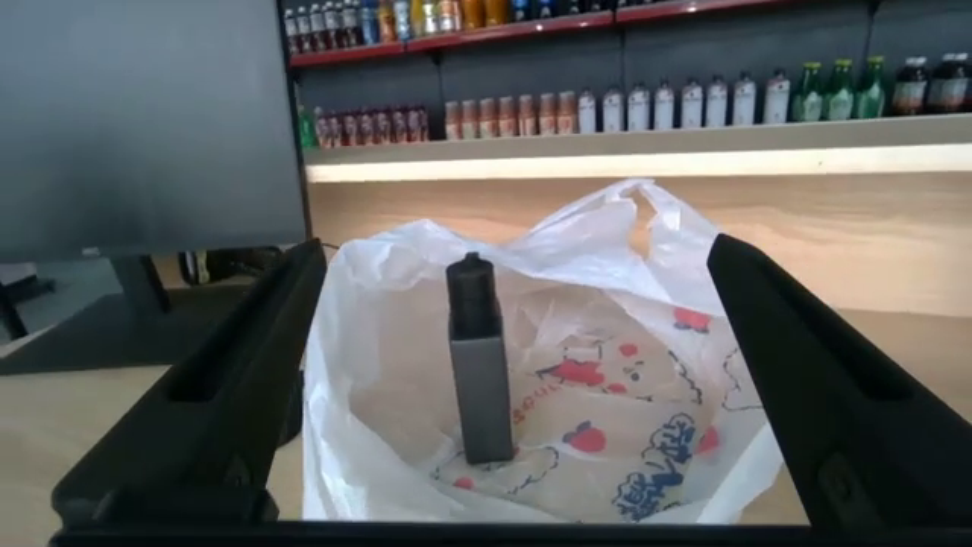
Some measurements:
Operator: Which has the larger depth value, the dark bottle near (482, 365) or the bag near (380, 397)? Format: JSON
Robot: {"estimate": "bag"}
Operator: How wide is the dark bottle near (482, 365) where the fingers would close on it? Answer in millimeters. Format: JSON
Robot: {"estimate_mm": 34}
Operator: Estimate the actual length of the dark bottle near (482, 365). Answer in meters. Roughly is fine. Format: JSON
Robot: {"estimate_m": 0.14}
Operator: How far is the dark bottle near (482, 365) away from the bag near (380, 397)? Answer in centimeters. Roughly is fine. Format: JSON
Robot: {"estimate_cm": 12}
